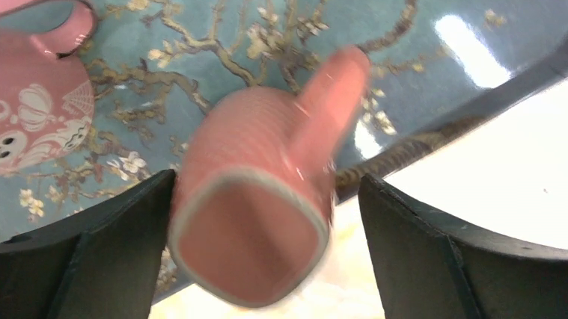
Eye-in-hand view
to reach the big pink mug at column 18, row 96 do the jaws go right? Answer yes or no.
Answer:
No.
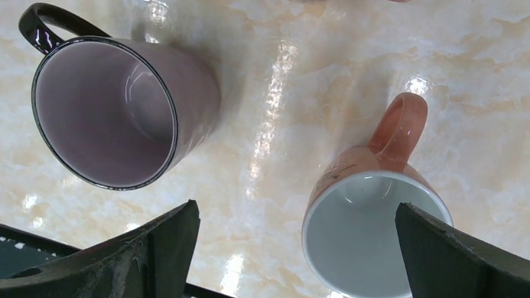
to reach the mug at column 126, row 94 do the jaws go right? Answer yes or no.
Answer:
No.
